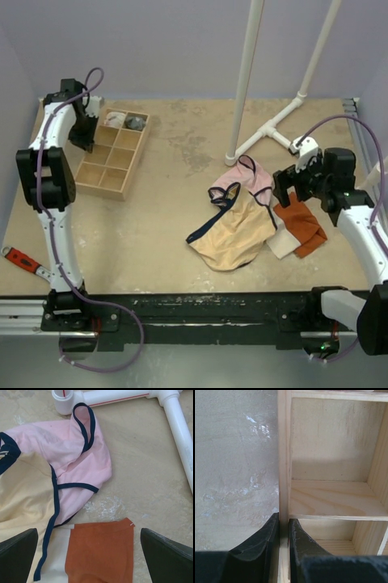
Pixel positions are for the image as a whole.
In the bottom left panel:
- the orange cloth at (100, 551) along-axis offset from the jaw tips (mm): 45
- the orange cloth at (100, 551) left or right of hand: right
